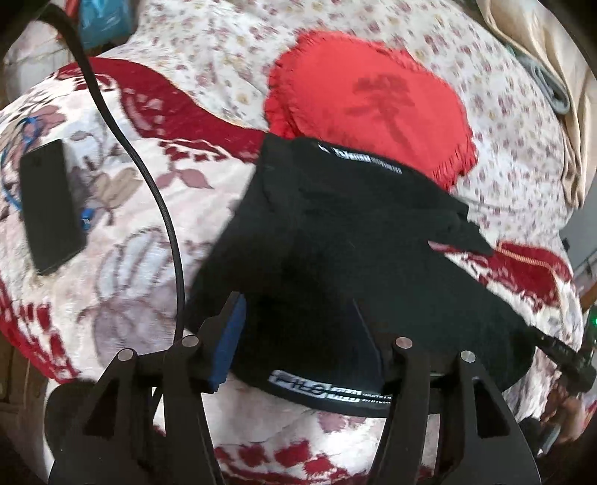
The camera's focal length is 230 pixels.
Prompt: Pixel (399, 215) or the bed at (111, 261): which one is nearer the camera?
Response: the bed at (111, 261)

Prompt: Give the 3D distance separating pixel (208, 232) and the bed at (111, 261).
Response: 0.100 m

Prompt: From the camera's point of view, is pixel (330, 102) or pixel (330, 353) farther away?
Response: pixel (330, 102)

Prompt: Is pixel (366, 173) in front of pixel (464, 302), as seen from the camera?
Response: no

